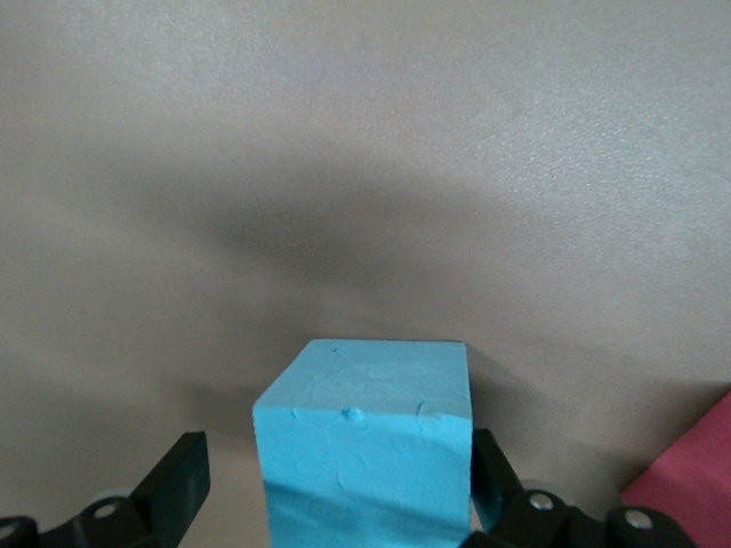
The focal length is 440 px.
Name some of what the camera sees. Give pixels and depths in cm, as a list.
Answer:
- blue block (364, 438): 11.5 cm
- red block (697, 485): 13.6 cm

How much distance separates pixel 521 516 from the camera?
99 millimetres

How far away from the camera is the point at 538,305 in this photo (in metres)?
0.158

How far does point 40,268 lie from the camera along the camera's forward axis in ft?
0.650

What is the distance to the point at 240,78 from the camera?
6.45 inches

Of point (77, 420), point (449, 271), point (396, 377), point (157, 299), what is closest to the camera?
point (396, 377)

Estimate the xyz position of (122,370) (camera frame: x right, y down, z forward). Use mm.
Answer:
(-112, 43, 200)

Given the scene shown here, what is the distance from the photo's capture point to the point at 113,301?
0.635 ft

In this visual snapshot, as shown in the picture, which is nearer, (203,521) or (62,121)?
(62,121)

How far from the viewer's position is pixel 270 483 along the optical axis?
0.403 feet

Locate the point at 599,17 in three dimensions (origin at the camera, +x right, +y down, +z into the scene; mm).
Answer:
(73, -82, 139)

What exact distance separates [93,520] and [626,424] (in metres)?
0.168

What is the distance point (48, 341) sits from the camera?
0.205 metres

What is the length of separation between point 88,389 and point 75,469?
46mm

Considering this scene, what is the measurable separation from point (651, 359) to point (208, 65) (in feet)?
0.636

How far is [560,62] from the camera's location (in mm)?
143

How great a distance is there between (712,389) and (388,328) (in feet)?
0.377

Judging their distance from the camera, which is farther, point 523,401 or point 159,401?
point 159,401
